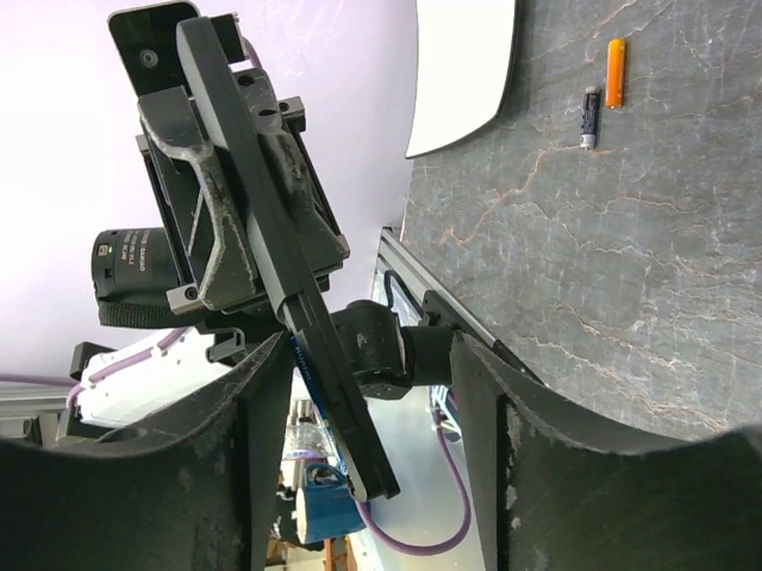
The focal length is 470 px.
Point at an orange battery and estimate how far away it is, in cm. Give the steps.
Location: (614, 70)
Opposite edges: (613, 106), (617, 38)
Size in pixels = √((617 − 613)² + (106 − 38)²) = 68 px
True size ≈ 4.4 cm
Depth = focal length × true size ÷ size in pixels = 470 × 4.4 ÷ 68 = 30.4 cm
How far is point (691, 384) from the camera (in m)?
0.258
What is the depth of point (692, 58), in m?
0.261
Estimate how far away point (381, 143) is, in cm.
68.4
